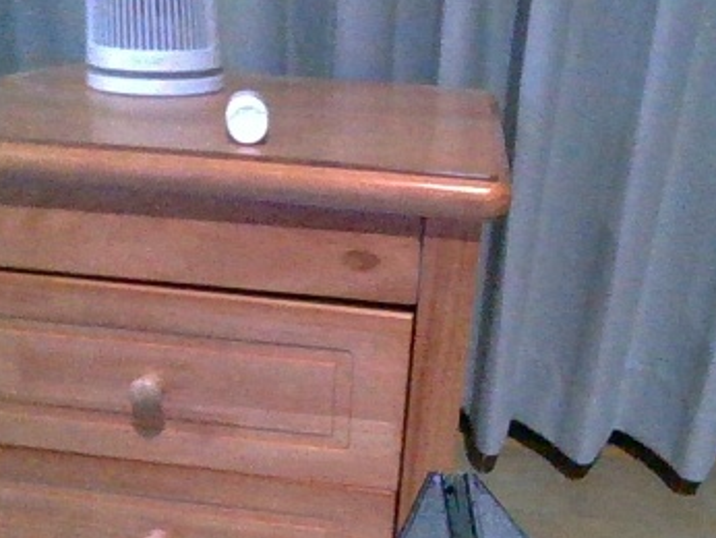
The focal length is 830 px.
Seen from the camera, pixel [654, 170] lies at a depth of 94 cm.
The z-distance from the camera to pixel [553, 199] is 98 cm.
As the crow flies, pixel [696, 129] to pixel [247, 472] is 65 cm.
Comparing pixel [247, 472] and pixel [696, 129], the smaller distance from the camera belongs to pixel [247, 472].
